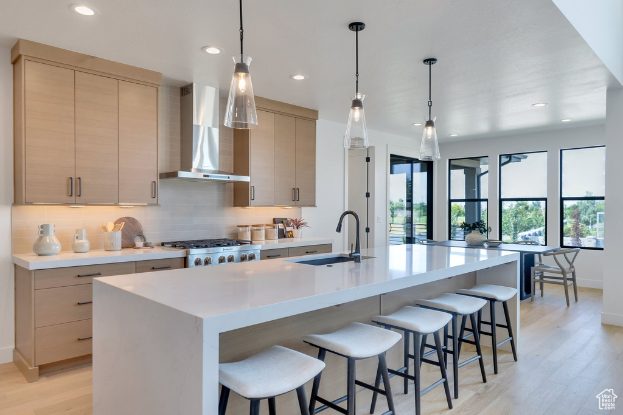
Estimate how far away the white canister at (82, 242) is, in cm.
342.0
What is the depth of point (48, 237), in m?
3.182
